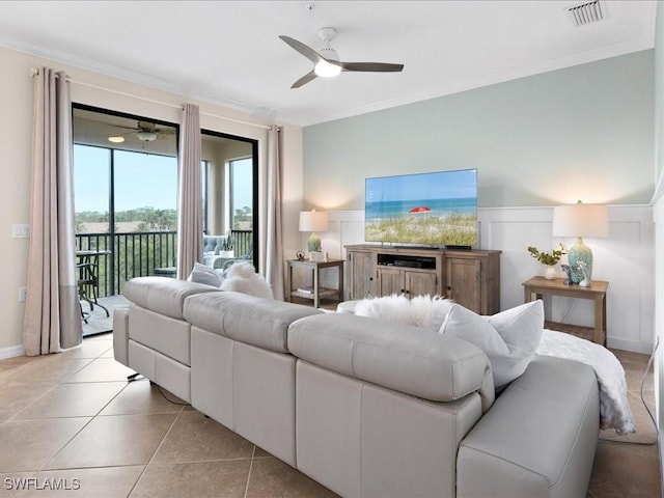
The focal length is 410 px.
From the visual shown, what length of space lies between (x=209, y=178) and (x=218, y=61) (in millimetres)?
2747

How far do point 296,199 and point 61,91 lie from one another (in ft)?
10.4

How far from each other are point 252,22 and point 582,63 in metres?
2.94

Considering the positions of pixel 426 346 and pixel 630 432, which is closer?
pixel 426 346

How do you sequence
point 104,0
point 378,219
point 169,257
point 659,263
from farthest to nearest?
point 169,257 → point 378,219 → point 104,0 → point 659,263

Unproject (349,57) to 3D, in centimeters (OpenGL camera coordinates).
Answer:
(16, 177, -377)

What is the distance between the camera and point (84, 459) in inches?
75.6

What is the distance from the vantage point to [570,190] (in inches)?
150

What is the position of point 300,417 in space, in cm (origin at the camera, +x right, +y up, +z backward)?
(-12, -64, -154)

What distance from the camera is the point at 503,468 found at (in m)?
0.99

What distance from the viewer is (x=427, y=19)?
3062mm

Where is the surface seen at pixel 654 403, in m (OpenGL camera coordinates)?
(1.93, -0.92, -2.44)

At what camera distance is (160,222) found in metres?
6.02

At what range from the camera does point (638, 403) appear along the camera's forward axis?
96.0 inches

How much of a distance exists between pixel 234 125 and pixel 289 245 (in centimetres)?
181

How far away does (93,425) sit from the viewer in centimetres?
224

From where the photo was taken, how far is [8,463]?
188cm

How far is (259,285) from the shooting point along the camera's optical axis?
2.53 metres

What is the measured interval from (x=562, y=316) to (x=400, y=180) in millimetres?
2189

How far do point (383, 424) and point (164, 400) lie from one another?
1801mm

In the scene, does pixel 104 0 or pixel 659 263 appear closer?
pixel 659 263

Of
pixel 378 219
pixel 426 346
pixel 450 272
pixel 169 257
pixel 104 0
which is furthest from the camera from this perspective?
pixel 169 257

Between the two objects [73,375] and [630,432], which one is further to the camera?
[73,375]
